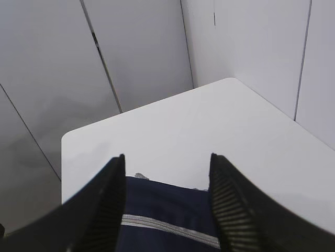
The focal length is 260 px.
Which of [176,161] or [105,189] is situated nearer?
[105,189]

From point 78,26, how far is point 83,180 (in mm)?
630

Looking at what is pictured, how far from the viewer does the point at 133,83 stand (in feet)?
4.014

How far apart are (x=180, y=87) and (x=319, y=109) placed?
32.61 inches

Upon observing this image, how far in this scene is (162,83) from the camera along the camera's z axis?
1289 millimetres

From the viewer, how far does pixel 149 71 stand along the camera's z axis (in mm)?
1228

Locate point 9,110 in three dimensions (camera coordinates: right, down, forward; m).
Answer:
(-0.651, -0.024, 1.058)

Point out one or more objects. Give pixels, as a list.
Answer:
- lunch bag (167, 205)

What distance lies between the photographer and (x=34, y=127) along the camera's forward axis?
3.719ft

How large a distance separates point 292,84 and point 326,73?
11.0 centimetres

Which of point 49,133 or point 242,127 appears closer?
point 242,127

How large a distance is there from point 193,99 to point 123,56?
44.5 centimetres

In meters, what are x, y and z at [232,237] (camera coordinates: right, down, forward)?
(0.021, 0.041, 0.087)

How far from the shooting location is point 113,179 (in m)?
0.096

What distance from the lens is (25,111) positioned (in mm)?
1086

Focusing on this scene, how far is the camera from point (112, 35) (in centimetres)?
107.0

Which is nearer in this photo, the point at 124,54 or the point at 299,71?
the point at 299,71

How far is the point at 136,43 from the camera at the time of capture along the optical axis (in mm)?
1129
